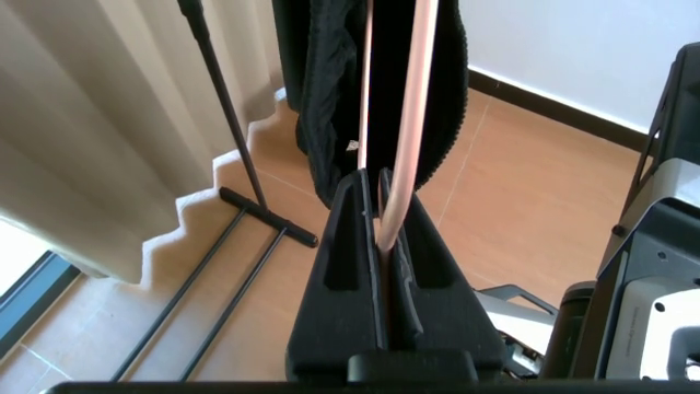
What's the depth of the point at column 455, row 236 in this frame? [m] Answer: 1.260 m.
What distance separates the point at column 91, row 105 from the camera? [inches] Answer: 29.6 in.
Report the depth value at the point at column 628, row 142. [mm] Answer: 1472 mm.
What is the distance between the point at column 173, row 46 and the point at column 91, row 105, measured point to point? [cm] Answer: 22.0 cm.
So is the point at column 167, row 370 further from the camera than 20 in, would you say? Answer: Yep.
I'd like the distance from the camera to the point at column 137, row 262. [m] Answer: 1.111 m.
